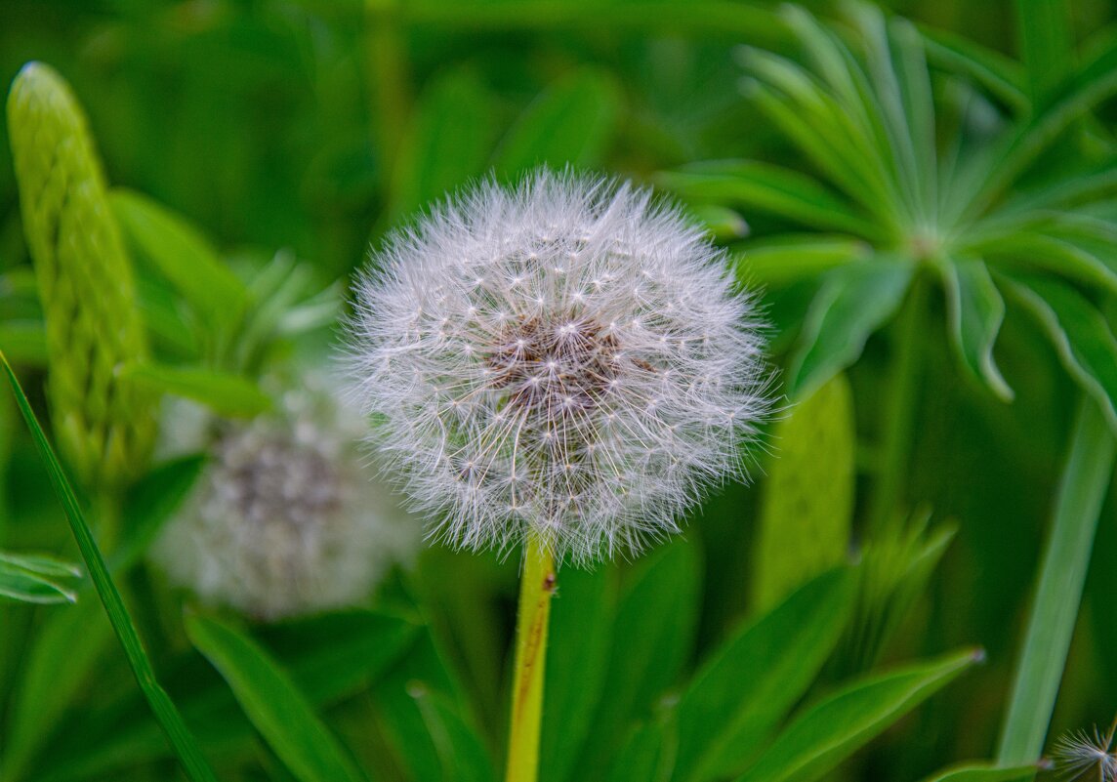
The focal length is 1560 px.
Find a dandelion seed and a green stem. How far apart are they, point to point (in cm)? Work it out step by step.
Dandelion seed: at (559, 364), depth ≈ 17.9 cm
Green stem: at (900, 407), depth ≈ 24.4 cm
Gap in the image plane ≈ 5.3 cm
Depth gap = 24.4 - 17.9 = 6.5 cm
Total distance = √(gap in the image plane² + depth gap²) = √(5.3² + 6.5²) = 8.4 cm
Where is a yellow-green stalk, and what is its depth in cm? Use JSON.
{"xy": [78, 284], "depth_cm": 20.7}
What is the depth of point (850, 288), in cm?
22.8
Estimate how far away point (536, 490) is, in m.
0.178
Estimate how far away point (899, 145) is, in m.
0.255
